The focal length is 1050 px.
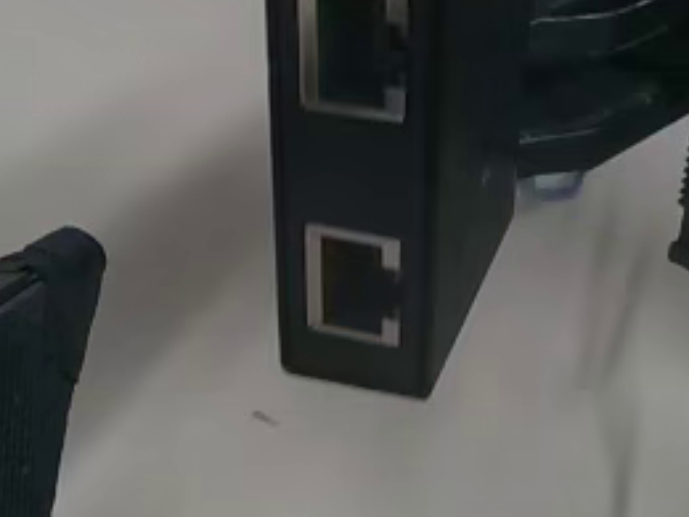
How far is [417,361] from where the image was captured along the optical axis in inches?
5.27

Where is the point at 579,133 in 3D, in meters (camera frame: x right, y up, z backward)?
(0.039, 0.021, -0.171)

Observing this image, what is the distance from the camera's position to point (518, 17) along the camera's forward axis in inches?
5.48

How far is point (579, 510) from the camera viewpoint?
29.9 centimetres

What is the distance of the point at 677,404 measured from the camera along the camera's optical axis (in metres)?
0.358

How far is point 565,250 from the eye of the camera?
14.70 inches

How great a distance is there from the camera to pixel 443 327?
13.6 centimetres

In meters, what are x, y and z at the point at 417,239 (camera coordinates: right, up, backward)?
(0.009, 0.002, -0.124)

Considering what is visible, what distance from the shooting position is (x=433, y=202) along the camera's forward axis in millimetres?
121

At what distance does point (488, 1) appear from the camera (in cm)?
12.5

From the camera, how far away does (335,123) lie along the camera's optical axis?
0.387 feet

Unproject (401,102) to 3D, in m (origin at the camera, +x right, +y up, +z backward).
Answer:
(0.006, 0.017, -0.115)
